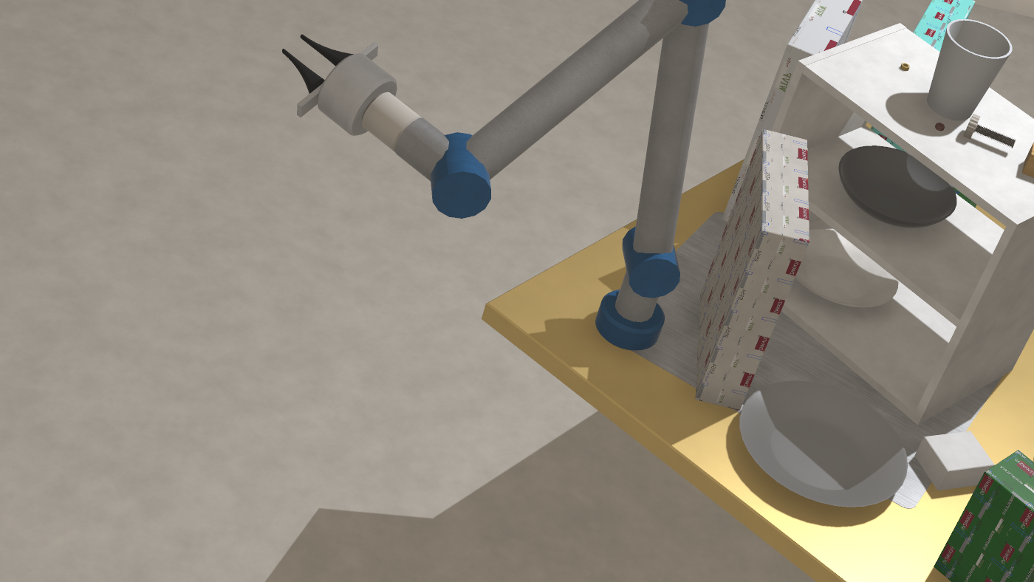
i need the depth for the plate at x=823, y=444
2.38 meters

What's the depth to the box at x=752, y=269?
2.27 meters

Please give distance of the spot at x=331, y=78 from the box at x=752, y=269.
0.53 meters

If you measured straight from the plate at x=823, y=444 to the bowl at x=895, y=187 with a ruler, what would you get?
0.36 meters

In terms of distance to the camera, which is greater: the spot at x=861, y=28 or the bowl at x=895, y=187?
the spot at x=861, y=28

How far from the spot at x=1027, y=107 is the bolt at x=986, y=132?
2.44 meters

